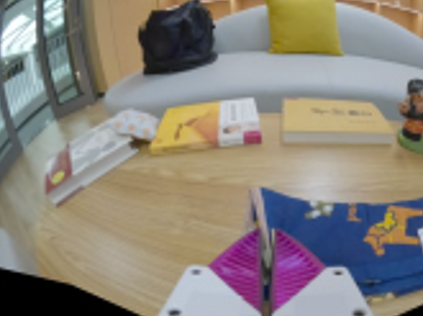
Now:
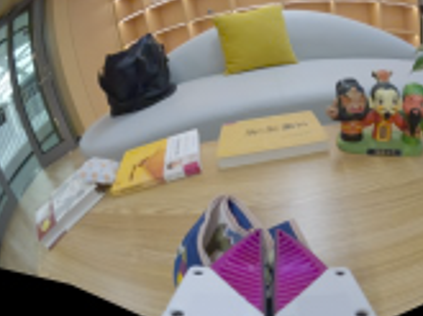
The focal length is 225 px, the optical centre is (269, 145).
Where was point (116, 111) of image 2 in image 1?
[150, 70]
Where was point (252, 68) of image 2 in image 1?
[298, 52]
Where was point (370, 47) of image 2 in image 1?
[413, 56]
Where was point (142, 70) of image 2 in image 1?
[186, 32]
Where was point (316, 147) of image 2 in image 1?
[380, 139]
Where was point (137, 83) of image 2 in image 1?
[179, 45]
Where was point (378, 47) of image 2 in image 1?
[420, 57]
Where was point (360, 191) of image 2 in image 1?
[420, 187]
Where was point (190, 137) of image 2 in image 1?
[247, 105]
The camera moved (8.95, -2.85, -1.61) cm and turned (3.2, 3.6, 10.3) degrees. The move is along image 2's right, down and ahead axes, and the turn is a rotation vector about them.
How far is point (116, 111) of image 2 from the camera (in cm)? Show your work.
In image 1: (150, 70)
Lens distortion: too large to triangulate
Depth ≈ 93.9 cm
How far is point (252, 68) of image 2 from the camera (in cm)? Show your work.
In image 1: (298, 52)
Lens distortion: too large to triangulate
Depth ≈ 116.0 cm
